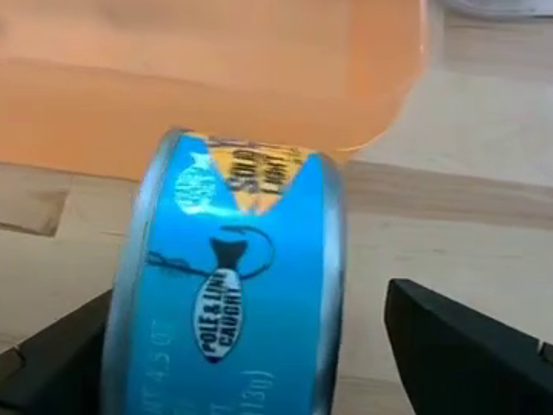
Relative to the camera, point (157, 392) sits at a depth of 0.07 metres.
Comparing the blue tuna can @ (229, 320) and point (114, 200), the smaller distance from the camera belongs to the blue tuna can @ (229, 320).
The distance from the camera to point (286, 60) is 0.19 metres.
